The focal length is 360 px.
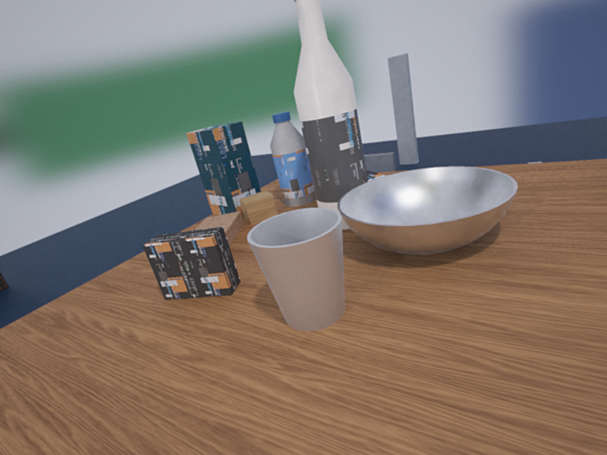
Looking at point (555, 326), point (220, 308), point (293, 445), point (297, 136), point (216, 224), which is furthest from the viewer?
point (297, 136)

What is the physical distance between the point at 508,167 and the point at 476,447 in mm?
510

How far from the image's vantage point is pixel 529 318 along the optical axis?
10.35 inches

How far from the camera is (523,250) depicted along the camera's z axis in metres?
0.347

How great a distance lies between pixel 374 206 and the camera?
0.468 meters

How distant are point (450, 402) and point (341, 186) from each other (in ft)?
0.989

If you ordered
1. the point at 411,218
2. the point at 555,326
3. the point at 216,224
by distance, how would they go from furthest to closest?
the point at 216,224 > the point at 411,218 > the point at 555,326

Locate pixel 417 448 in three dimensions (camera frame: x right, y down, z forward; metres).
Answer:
(0.062, 0.119, 0.192)

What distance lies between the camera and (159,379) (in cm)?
28.8

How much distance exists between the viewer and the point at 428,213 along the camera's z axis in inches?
18.04

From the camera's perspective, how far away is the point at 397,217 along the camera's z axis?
464 mm

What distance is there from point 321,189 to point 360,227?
0.137 meters

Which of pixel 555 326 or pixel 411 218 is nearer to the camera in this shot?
pixel 555 326

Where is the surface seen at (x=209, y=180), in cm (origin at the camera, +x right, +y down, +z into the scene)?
(-17.4, -8.7, 65.7)

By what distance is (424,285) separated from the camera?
0.329 meters

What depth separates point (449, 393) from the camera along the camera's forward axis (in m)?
0.219

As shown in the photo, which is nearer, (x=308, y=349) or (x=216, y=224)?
(x=308, y=349)

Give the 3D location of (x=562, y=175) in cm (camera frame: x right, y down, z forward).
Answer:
(36.2, -7.3, 50.0)

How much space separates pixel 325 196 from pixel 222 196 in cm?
24.1

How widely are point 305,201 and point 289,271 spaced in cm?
36.5

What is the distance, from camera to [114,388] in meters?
0.290

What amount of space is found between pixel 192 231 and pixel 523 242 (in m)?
0.347

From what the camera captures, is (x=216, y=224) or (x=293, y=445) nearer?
(x=293, y=445)
